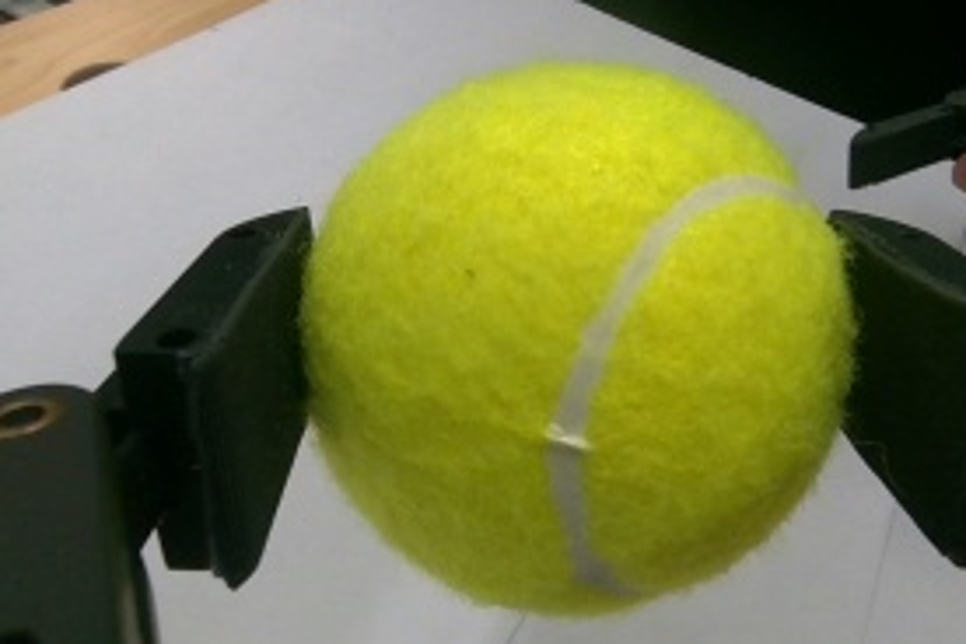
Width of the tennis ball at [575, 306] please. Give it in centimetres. Roughly 6.3 centimetres.
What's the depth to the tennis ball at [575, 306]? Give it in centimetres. Around 7.1 centimetres.
